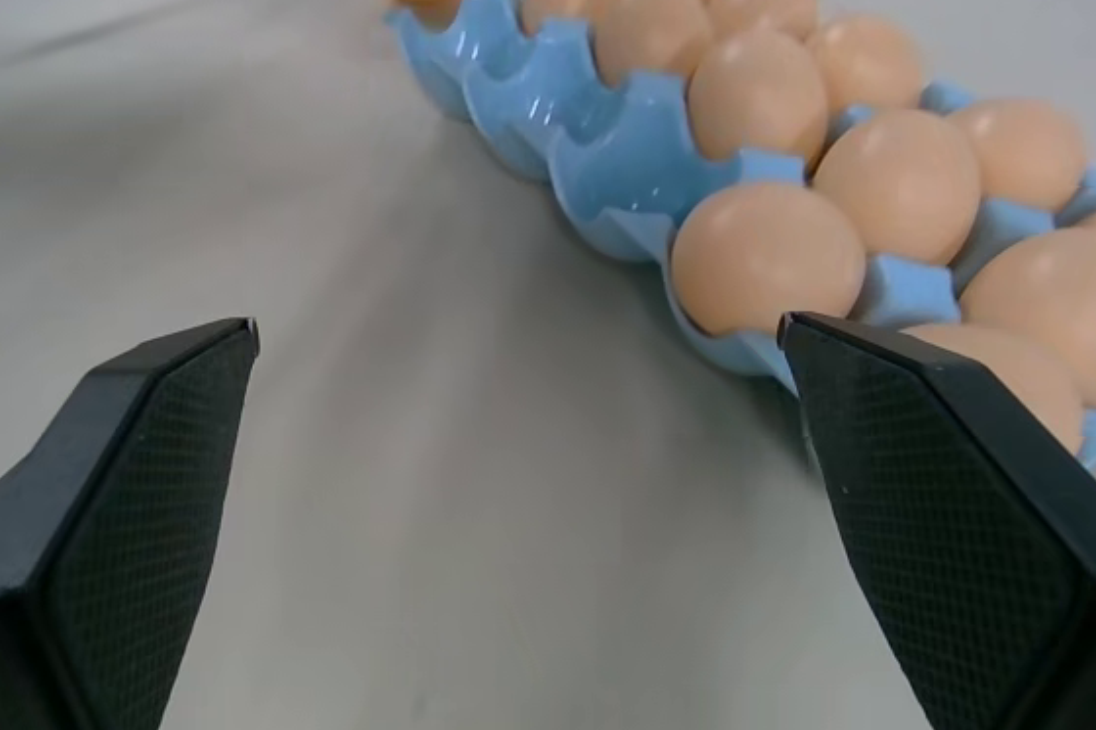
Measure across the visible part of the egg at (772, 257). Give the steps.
Real size ≈ 4.3 cm
Opposite edges: (672, 261), (863, 254)
Size in the image = sqrt((863 - 672)^2 + (261 - 254)^2) = 191 px
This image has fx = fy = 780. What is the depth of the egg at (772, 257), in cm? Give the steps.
Distance from the camera = focal length * real size / size in the image = 780 * 4.3 / 191 = 17.6 cm
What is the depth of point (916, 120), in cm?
19.8
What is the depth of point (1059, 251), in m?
0.17
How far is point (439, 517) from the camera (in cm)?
17.3
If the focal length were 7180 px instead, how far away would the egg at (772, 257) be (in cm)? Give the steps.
Distance from the camera = focal length * real size / size in the image = 7180 * 4.3 / 191 = 161.6 cm
